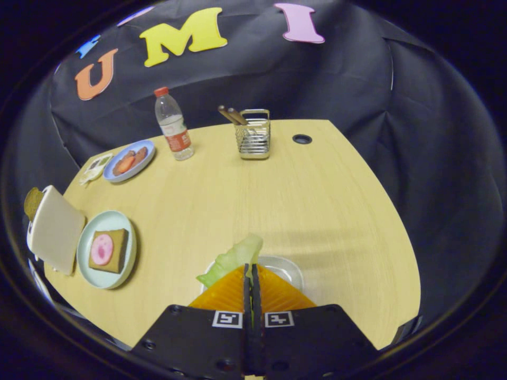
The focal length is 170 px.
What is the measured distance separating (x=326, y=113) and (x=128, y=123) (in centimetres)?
93.7

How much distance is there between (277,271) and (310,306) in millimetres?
147

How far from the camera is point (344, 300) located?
0.158 metres

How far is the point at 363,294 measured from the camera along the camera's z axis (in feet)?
0.515

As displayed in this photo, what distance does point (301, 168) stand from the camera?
1.228 ft

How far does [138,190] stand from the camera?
35.9cm

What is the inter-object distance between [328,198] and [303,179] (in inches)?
2.83

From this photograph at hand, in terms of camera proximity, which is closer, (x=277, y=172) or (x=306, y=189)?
(x=306, y=189)

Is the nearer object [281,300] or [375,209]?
[281,300]

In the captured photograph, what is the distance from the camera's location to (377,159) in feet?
2.196

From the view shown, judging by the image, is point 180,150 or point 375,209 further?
point 180,150

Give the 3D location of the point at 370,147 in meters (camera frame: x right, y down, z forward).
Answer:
(0.592, -0.248, 0.688)

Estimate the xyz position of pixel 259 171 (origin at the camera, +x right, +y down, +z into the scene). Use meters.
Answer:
(0.013, -0.046, 0.375)

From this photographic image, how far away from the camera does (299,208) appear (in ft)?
0.960

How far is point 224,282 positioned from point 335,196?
10.94 inches

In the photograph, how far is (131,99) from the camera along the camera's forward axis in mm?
504

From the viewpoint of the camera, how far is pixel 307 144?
0.450 meters
